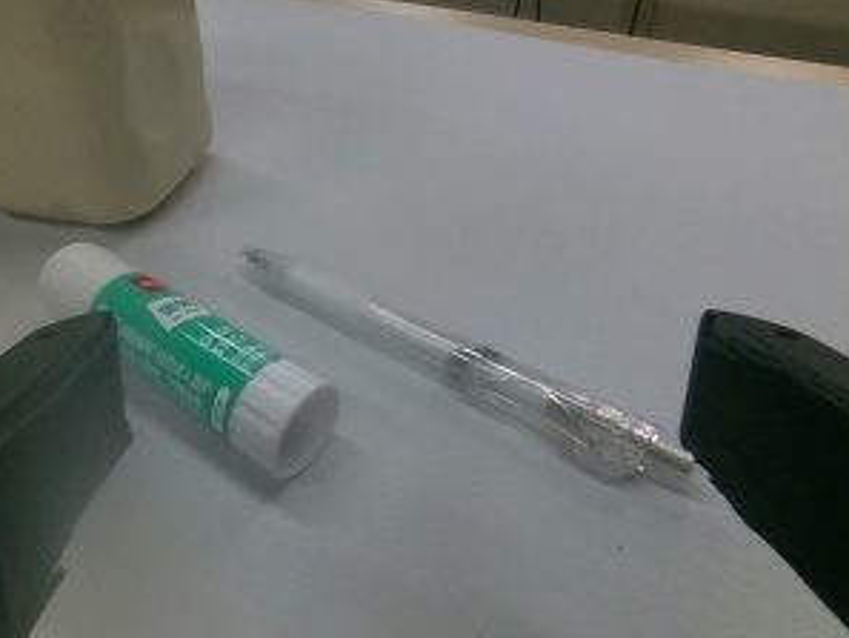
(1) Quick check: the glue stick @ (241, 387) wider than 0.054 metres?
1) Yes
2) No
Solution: 2
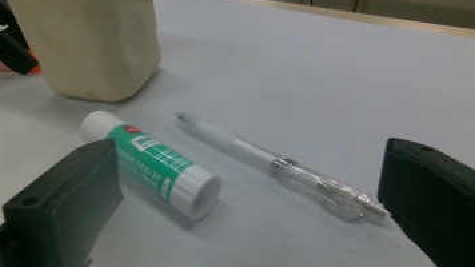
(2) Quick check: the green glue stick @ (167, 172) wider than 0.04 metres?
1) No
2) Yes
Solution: 1
